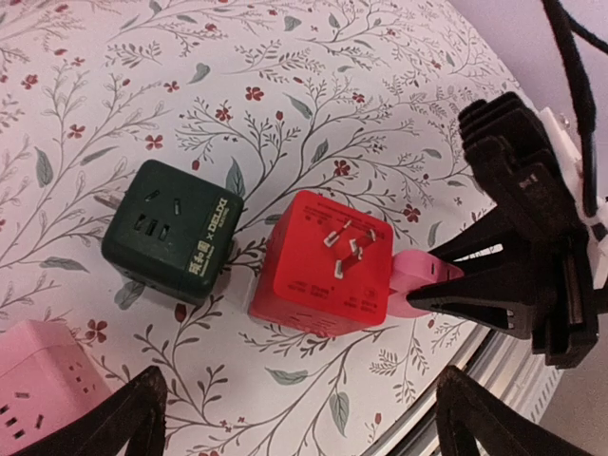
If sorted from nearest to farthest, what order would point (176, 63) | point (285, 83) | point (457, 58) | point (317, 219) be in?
1. point (317, 219)
2. point (176, 63)
3. point (285, 83)
4. point (457, 58)

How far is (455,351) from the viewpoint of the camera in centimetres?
24.1

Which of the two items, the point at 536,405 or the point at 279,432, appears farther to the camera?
the point at 536,405

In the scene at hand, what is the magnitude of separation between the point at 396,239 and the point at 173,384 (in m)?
0.195

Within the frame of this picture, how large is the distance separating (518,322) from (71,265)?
25.7 centimetres

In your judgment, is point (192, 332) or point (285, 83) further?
point (285, 83)

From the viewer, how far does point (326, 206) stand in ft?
0.550

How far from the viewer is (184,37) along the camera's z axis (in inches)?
9.85

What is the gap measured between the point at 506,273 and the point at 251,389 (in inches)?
6.24

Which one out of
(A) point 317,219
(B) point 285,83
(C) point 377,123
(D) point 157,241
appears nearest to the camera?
(D) point 157,241

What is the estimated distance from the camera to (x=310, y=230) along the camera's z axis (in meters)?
0.158

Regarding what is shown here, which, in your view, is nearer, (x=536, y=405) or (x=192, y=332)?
(x=192, y=332)

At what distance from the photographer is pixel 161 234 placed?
0.139 metres

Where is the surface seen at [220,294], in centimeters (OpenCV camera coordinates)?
(-5.0, 4.5, 19.4)

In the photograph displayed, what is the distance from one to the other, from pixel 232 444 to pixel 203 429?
0.065 ft

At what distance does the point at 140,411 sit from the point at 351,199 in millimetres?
211

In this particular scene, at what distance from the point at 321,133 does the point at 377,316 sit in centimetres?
16.6

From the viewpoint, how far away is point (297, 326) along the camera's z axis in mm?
188

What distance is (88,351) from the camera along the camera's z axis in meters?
0.154

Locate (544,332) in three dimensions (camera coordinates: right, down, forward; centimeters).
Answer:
(12.6, 5.7, 12.8)

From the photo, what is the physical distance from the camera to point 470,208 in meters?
0.303

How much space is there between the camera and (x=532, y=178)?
77 millimetres

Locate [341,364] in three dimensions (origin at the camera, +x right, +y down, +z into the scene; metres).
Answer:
(0.028, 0.096, 0.206)
